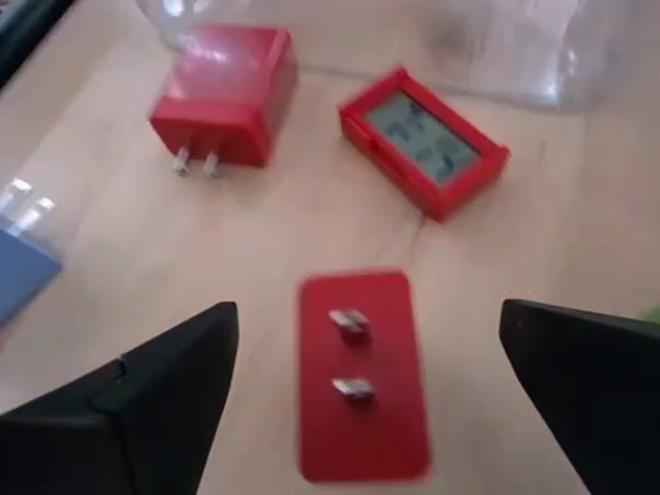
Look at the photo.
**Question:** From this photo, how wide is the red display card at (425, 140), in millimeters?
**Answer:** ~37 millimeters

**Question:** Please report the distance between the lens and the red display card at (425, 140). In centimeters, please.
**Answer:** ~17.5 centimeters

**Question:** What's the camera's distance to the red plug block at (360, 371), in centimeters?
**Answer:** ~9.7 centimeters

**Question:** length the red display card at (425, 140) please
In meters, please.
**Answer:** ~0.062 meters

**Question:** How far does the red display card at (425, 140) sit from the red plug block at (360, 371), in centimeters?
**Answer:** ~10.8 centimeters

